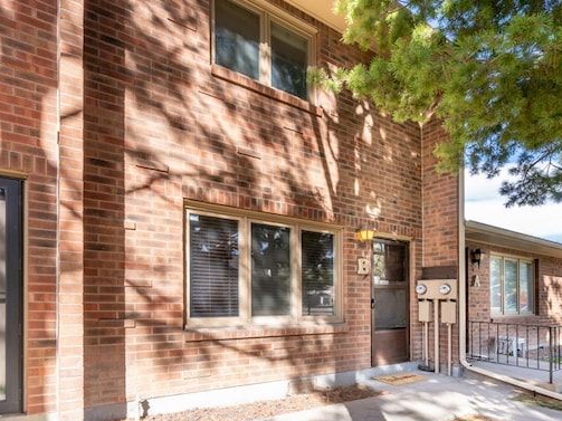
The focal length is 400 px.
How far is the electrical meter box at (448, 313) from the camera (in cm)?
675.0
